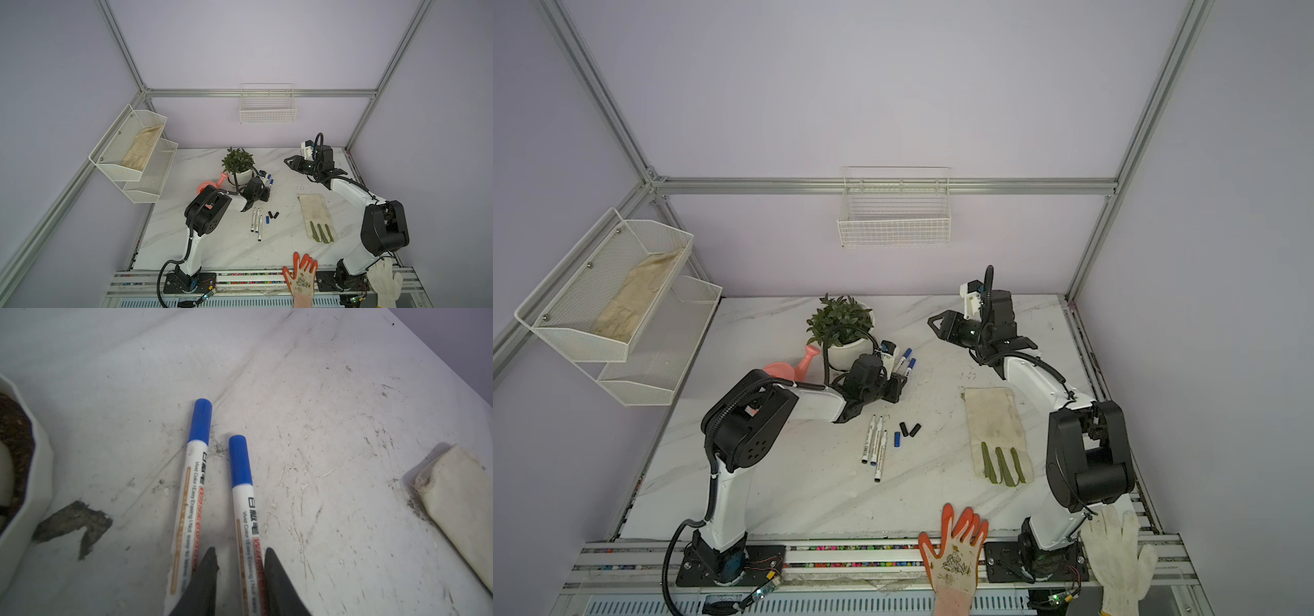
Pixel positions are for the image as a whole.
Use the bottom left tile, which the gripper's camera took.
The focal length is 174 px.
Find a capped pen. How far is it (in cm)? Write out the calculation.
Location: (244, 511)
Opposite edges: (236, 526), (257, 524)
Size in the image = sqrt((257 - 236)^2 + (526 - 524)^2) = 21 px
Physical size: about 1.3 cm
Depth = focal length * physical size / size in the image = 174 * 1.3 / 21 = 10.8 cm
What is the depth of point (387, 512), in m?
0.147
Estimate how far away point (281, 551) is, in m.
0.111
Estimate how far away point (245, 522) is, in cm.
10.0
